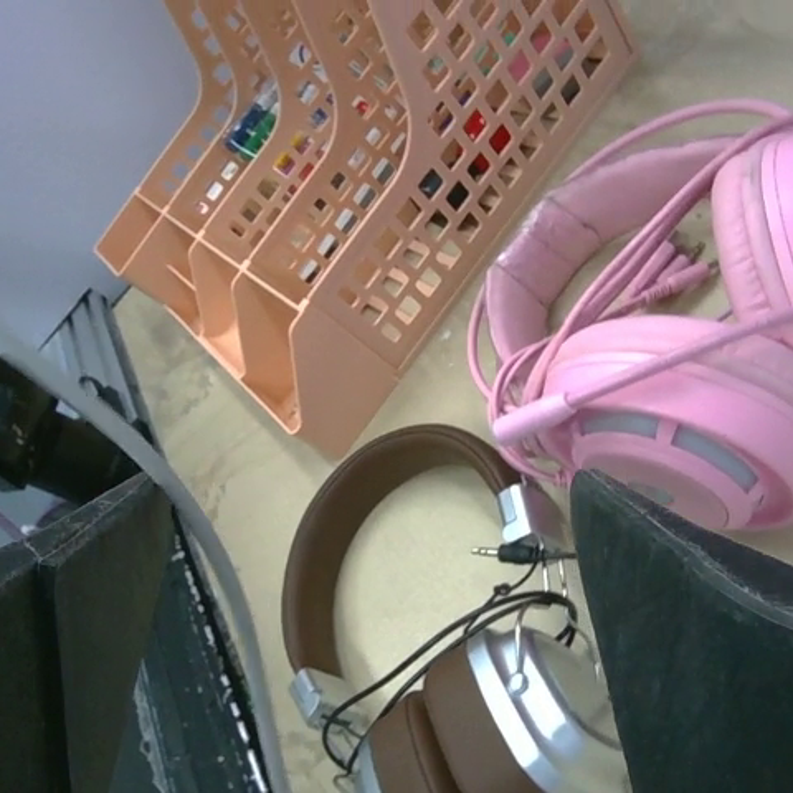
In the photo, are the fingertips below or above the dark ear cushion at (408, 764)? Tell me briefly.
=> In the photo, the fingertips are above the dark ear cushion at (408, 764).
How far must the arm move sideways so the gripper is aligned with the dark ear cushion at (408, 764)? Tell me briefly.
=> About 13 mm right, I think.
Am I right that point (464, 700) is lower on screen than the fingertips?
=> Yes.
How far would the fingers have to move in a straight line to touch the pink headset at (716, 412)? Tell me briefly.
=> Around 130 mm to the pink headset.
